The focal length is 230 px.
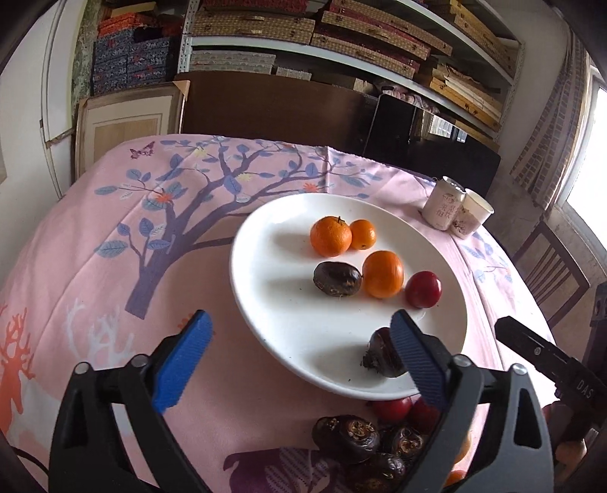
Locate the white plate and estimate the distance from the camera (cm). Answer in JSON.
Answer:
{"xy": [265, 242], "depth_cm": 24.0}

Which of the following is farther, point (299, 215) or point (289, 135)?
point (289, 135)

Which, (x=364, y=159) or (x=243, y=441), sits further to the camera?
(x=364, y=159)

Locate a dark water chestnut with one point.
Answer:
[337,278]

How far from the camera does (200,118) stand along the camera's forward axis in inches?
34.58

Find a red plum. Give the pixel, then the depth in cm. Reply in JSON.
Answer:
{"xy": [423, 289], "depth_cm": 21.2}

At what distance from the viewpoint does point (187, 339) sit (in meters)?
0.084

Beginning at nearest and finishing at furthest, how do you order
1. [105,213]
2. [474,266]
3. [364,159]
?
[105,213]
[474,266]
[364,159]

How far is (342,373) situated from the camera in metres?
0.161

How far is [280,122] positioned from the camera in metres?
0.956

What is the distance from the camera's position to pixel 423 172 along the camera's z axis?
1085mm

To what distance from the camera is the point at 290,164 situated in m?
0.414

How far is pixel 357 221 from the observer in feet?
0.879

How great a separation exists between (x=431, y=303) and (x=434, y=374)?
6.94 inches

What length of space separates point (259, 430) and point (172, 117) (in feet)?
3.653

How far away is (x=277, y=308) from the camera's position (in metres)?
0.195

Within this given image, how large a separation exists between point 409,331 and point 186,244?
22.7cm

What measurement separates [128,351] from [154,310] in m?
0.046

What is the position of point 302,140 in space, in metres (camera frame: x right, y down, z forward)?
(0.009, -0.517, 1.024)

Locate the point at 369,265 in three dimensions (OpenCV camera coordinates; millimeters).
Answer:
(66, 15, 216)
